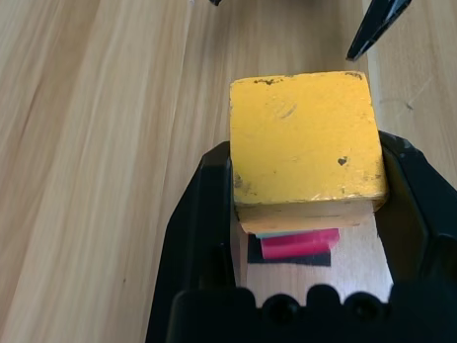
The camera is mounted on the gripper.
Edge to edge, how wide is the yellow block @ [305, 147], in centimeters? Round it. 4 centimeters
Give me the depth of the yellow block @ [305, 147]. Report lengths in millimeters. 108 millimeters
